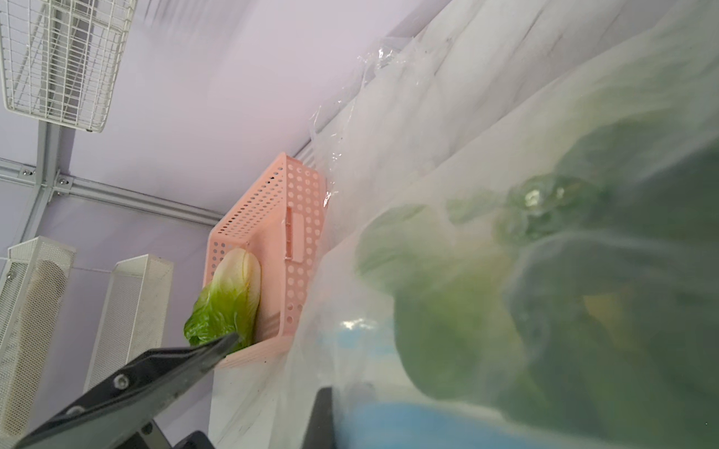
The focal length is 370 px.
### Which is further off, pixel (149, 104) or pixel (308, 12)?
pixel (149, 104)

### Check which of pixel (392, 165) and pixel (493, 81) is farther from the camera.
pixel (392, 165)

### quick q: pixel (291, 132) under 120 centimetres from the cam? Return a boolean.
true

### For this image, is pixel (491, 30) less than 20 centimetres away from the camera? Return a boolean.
false

